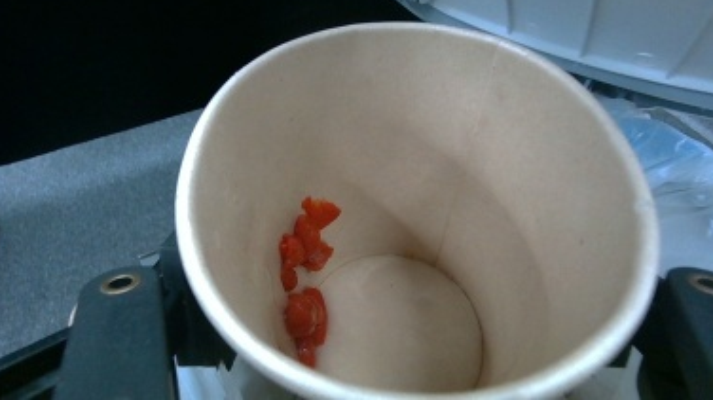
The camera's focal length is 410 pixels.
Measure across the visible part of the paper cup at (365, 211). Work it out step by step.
True size: about 8.0 cm
Opposite edges: (177, 211), (653, 211)
Apparent size = 653 - 177 = 476 px
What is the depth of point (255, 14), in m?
1.077
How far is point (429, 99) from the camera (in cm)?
11.9
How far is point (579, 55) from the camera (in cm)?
17.5
